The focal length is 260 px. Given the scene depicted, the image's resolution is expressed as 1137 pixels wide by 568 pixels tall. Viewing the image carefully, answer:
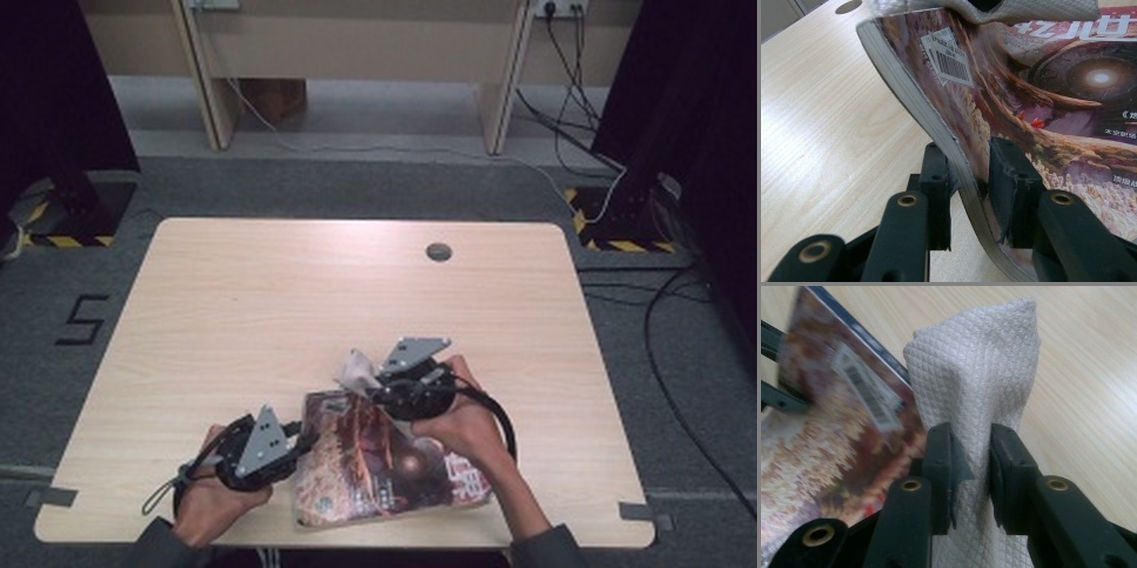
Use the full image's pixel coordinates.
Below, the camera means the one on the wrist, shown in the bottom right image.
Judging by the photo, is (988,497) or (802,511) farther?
(802,511)

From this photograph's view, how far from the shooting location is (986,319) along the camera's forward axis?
94 millimetres

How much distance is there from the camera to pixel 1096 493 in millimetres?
195

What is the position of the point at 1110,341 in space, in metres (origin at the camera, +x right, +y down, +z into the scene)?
(0.177, -0.093, 0.280)

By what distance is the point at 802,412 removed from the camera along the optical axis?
154 mm

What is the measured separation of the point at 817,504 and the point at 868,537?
0.121 metres

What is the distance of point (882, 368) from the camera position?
0.364 ft

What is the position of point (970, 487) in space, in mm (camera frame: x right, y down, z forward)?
(7, 20, 85)

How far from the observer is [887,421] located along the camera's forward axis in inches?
5.17

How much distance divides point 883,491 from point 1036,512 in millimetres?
111

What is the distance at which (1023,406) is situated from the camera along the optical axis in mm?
113

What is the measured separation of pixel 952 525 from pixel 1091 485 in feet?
0.518

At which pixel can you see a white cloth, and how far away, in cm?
(980,386), 9.1 cm

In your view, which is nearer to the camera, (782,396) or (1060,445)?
(782,396)

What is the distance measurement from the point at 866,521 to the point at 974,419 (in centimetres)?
4.8

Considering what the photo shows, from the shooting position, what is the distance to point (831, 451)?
15.9 centimetres

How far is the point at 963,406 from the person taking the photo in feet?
0.299

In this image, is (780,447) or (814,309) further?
(780,447)
